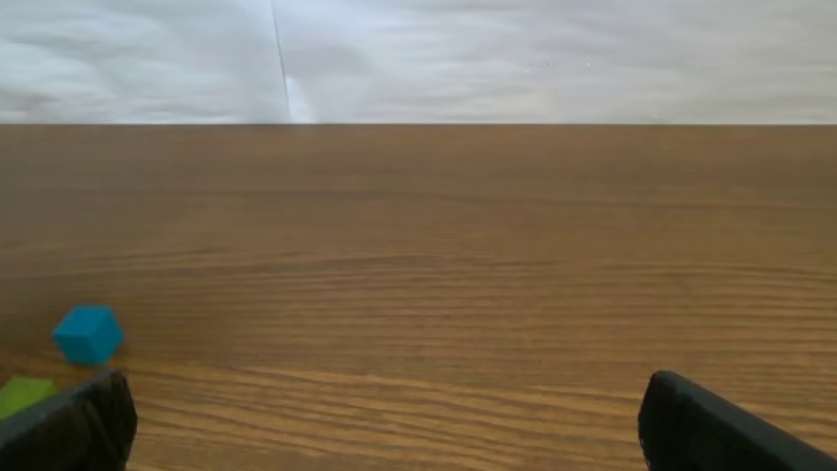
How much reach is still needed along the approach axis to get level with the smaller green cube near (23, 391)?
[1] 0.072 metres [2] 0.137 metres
2
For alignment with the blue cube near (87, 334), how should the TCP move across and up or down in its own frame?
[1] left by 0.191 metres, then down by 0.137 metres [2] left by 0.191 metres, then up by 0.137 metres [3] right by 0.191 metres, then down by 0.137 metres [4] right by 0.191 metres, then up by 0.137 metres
1
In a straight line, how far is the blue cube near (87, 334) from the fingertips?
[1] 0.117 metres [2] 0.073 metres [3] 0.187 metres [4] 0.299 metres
4
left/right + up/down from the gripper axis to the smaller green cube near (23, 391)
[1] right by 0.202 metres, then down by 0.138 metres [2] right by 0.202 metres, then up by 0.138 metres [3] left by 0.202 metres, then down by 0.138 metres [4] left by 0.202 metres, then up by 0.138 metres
3
